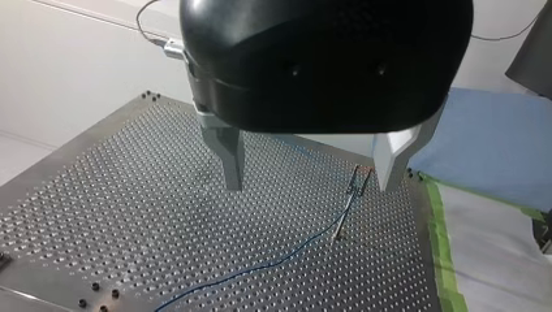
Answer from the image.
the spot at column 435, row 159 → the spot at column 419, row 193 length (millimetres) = 320
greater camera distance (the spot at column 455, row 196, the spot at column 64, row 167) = spot at column 455, row 196
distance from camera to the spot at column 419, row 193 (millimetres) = 1014
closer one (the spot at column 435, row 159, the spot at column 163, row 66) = spot at column 435, row 159
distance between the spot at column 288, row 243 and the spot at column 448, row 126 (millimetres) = 884
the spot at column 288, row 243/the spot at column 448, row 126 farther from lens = spot at column 448, row 126
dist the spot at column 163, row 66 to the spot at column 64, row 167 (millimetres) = 927
